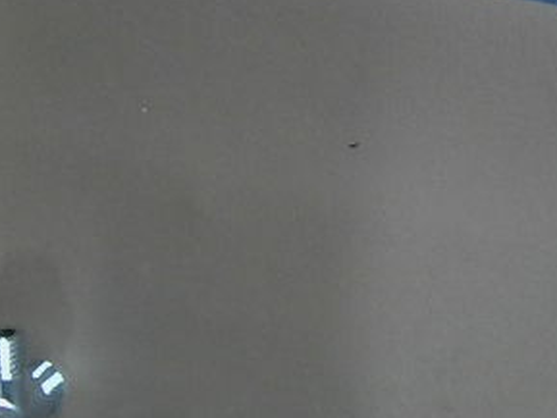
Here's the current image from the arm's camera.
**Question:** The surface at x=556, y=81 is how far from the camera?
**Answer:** ~26.2 cm.

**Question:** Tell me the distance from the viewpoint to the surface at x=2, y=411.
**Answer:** ~27.5 cm.

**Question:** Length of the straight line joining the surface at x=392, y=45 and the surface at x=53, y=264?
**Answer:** ~13.1 cm.

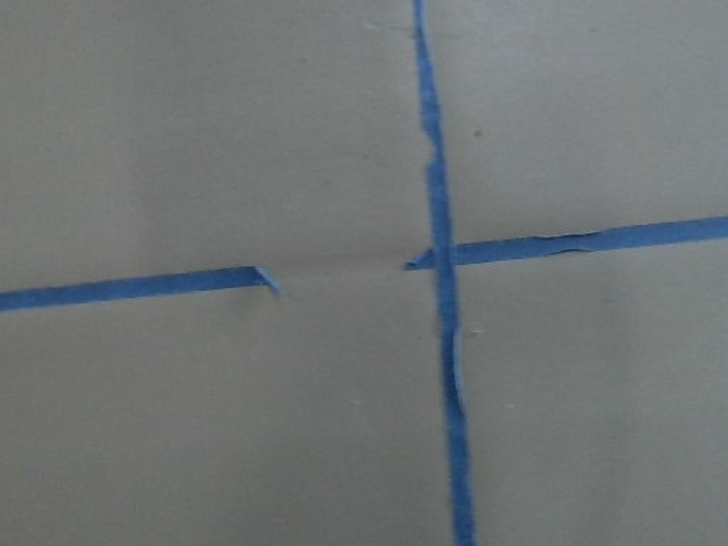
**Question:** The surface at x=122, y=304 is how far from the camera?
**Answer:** ~33.2 cm.

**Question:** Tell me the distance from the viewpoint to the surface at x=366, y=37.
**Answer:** ~32.7 cm.

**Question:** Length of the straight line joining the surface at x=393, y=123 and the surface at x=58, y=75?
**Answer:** ~17.7 cm.

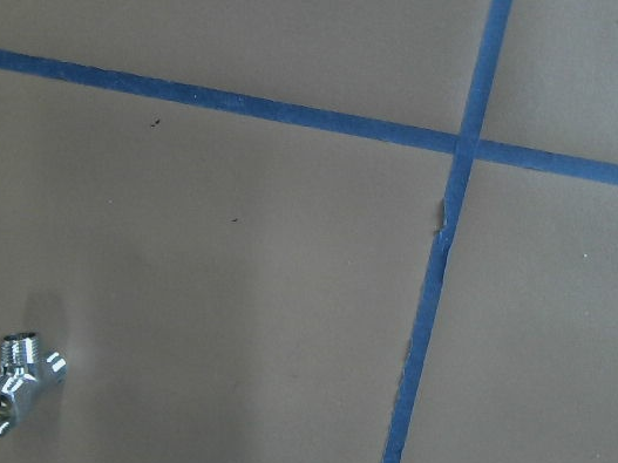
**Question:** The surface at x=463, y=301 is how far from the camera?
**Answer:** ~29.1 cm.

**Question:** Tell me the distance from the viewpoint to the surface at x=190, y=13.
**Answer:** ~27.0 cm.

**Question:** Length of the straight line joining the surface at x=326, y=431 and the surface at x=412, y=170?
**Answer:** ~15.0 cm.

